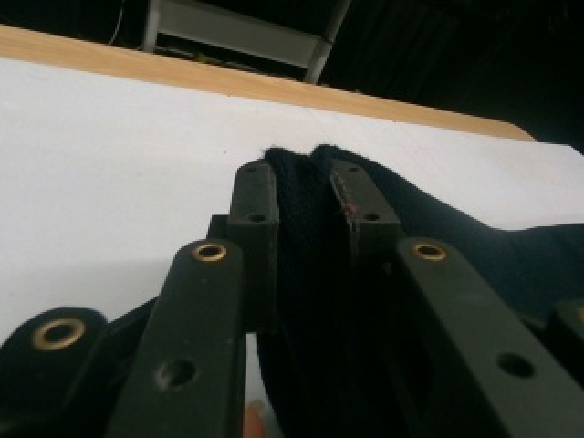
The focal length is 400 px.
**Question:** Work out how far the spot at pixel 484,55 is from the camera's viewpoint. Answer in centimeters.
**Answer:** Estimated at 138.9 cm.

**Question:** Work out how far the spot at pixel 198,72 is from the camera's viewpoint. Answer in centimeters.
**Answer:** Estimated at 39.0 cm.

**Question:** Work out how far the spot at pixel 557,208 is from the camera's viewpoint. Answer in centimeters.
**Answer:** Estimated at 44.5 cm.

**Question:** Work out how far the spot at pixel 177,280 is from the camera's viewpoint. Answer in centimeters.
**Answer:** Estimated at 6.8 cm.

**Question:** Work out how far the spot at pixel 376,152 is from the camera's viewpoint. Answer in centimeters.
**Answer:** Estimated at 36.8 cm.

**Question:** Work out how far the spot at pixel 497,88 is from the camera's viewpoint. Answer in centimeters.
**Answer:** Estimated at 135.4 cm.

